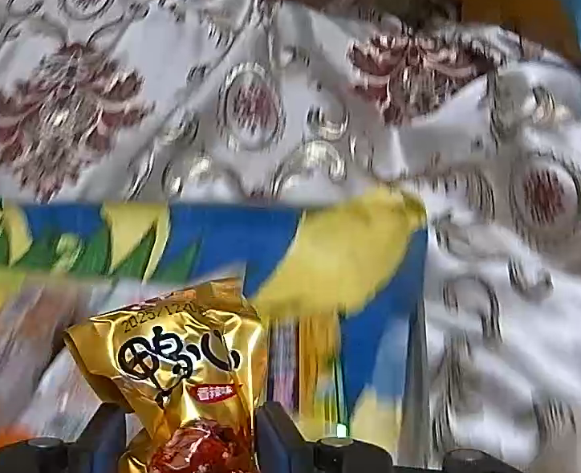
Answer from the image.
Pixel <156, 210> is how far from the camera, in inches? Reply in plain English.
Pixel <156, 210> is at a depth of 17.4 in.
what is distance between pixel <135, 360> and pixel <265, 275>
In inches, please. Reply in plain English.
Measured in 3D, the distance from pixel <135, 360> to pixel <265, 275> is 10.1 in.
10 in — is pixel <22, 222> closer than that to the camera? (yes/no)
No.
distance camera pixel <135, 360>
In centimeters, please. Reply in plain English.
The distance from the camera to pixel <135, 360> is 14.6 cm.
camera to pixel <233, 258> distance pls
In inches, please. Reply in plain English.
The depth of pixel <233, 258> is 16.2 in.
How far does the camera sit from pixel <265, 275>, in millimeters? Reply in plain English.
From the viewpoint of this photo, pixel <265, 275> is 401 mm away.
